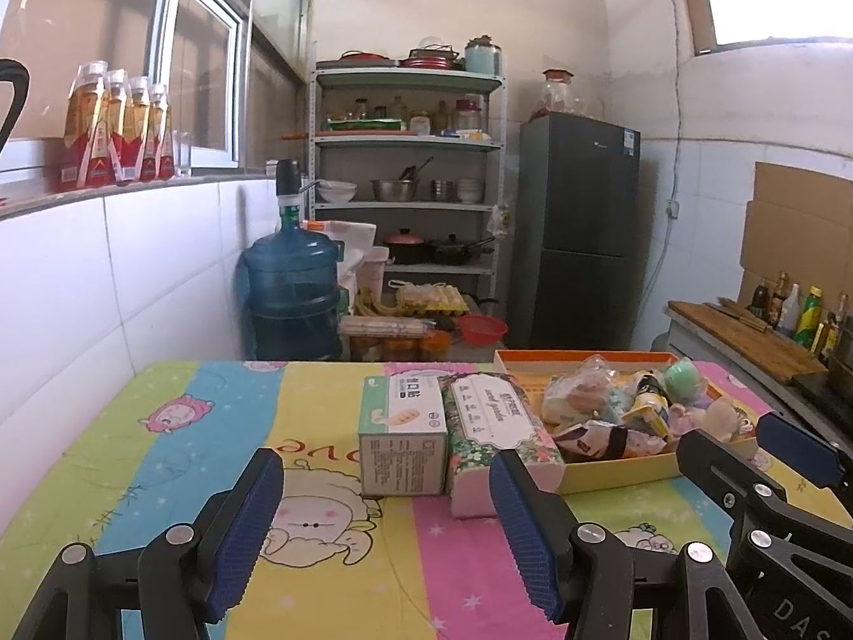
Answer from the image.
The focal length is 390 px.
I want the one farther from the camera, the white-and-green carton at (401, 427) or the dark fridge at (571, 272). dark fridge
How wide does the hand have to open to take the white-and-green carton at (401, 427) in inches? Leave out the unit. 2.5
